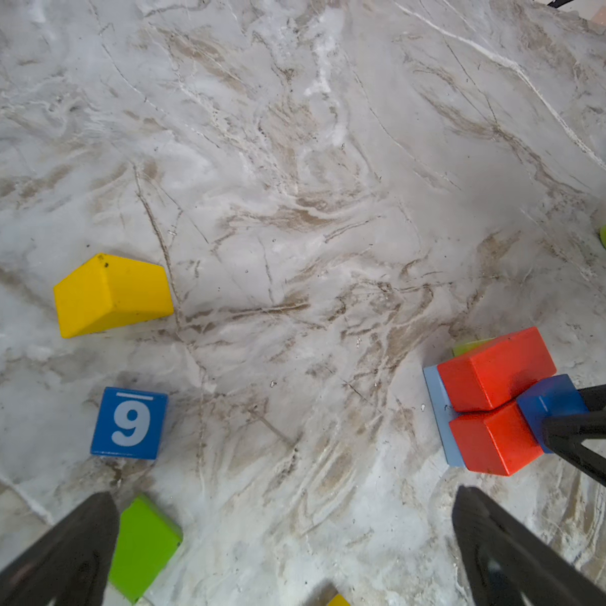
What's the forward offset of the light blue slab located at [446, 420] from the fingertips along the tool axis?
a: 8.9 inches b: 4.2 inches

b

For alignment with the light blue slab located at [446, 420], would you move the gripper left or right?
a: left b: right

b

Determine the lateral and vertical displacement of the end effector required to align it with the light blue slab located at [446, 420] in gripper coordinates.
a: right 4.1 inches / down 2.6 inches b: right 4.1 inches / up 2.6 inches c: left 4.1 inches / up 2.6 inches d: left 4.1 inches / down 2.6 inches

a

